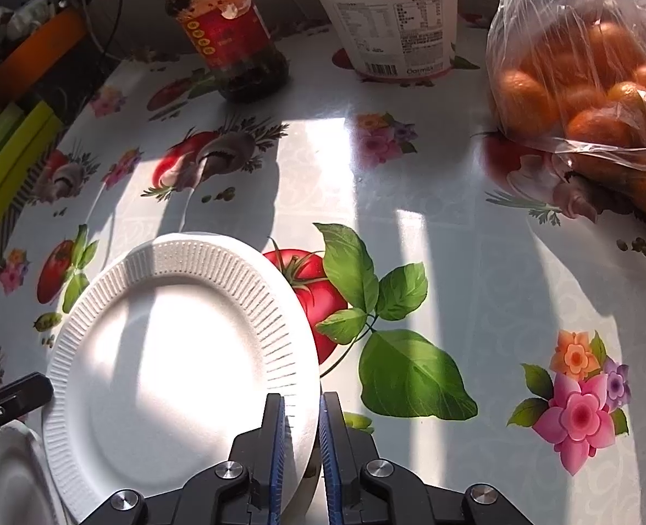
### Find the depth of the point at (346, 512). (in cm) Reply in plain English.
Along the camera's viewing axis, the point at (346, 512) is 6.2 cm out.

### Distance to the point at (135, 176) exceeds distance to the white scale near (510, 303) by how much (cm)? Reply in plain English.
I don't see the white scale anywhere in the frame.

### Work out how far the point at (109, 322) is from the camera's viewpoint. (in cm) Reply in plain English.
The depth at the point at (109, 322) is 17.2 cm.

